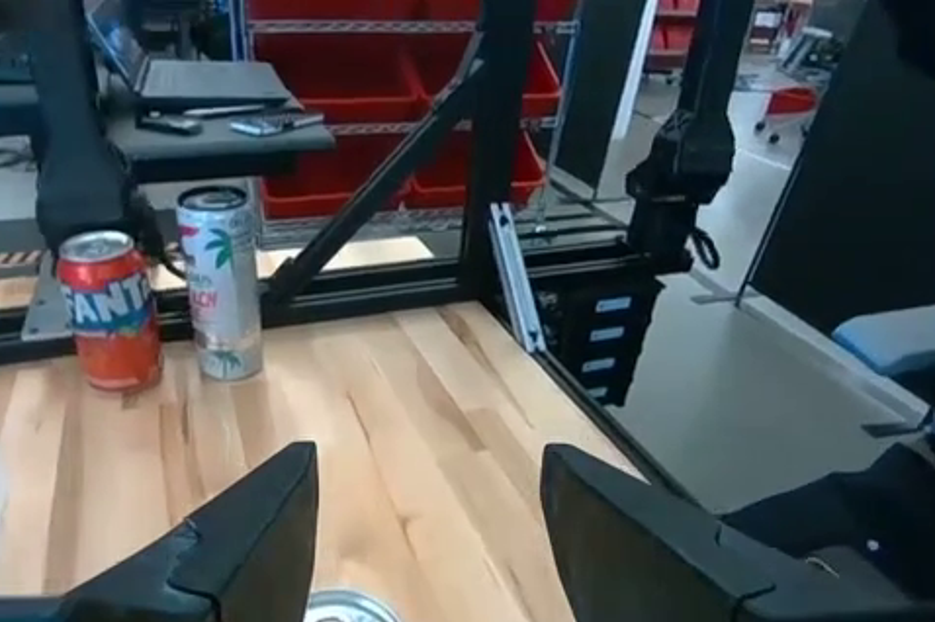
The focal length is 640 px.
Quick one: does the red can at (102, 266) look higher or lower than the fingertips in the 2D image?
Higher.

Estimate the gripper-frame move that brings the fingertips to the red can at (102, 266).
21.3 cm left / 4.0 cm down / 36.4 cm forward.

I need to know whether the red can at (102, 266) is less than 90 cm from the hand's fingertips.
Yes.

